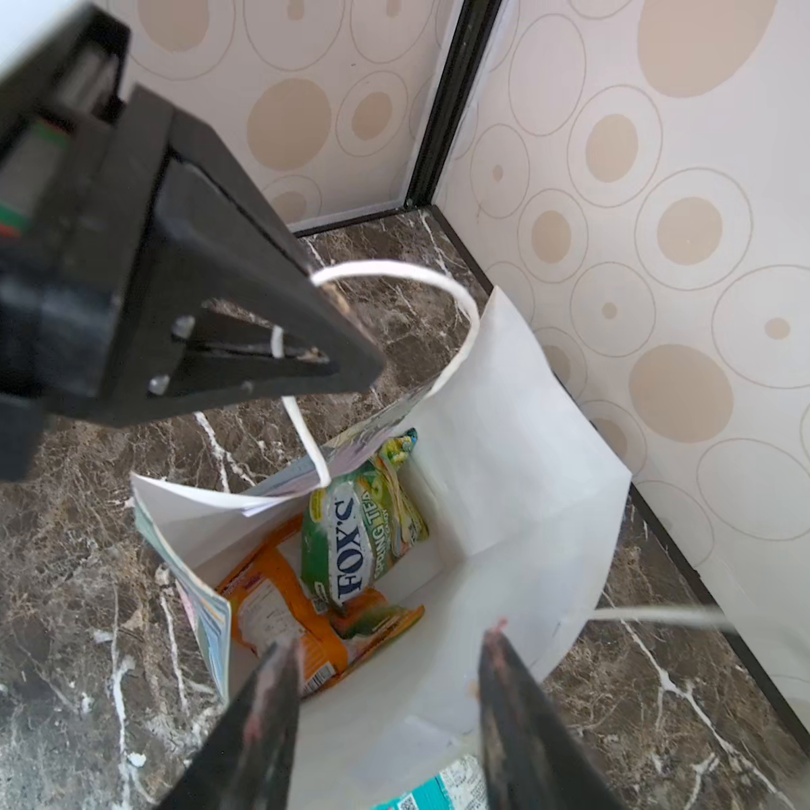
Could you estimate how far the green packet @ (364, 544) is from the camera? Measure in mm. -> 341
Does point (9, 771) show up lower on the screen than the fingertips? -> yes
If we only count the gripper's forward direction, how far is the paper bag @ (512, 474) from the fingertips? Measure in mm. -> 161
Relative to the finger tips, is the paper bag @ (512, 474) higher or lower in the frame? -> higher
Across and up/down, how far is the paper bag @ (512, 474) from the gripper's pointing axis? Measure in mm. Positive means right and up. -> +73, -68
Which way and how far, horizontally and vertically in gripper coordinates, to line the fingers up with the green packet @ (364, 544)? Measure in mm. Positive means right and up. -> -19, -153
